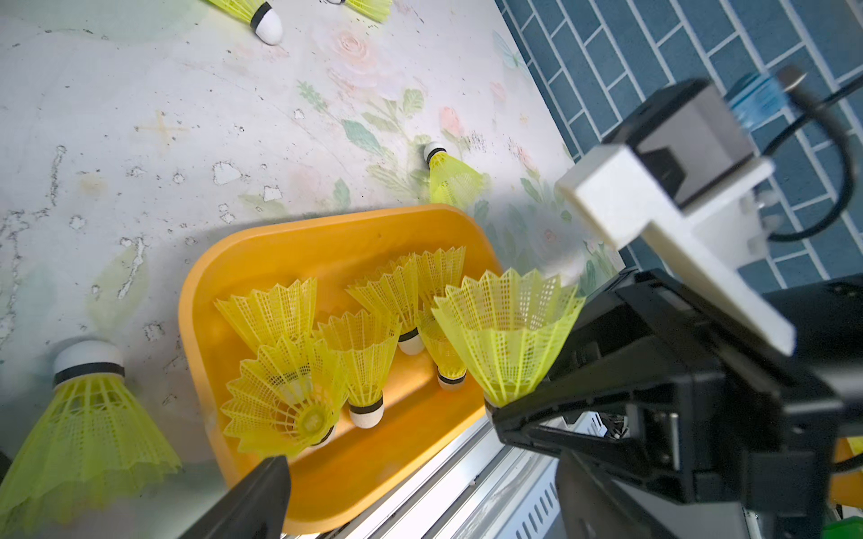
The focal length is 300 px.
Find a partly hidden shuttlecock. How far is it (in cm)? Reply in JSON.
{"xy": [289, 390], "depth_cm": 19.5}
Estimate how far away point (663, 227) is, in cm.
10.1
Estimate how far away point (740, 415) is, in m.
0.107
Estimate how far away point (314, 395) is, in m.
0.201
